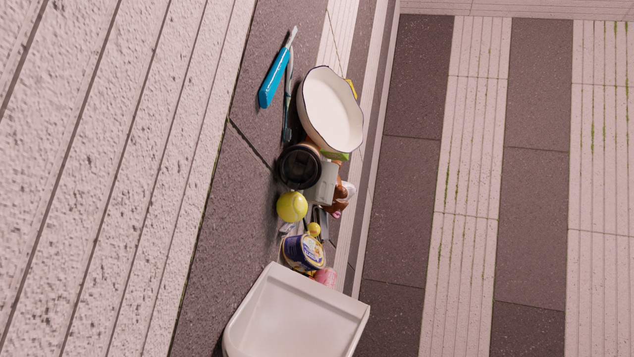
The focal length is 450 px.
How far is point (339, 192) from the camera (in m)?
1.206
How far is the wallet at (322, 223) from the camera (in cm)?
132.7
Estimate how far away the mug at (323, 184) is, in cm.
111.8
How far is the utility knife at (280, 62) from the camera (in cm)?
83.3
